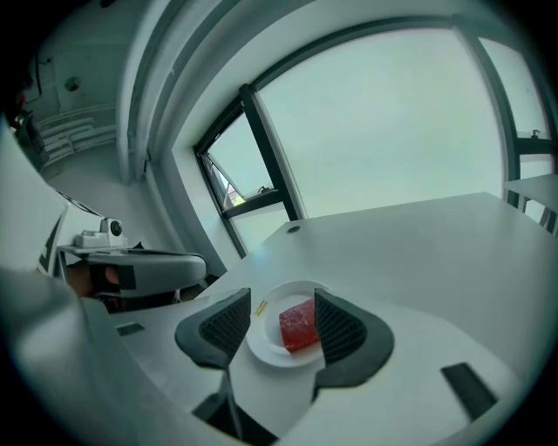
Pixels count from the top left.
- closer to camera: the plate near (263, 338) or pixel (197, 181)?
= plate near (263, 338)
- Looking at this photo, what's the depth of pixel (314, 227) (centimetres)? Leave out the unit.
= 49.5
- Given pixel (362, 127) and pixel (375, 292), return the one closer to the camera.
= pixel (375, 292)
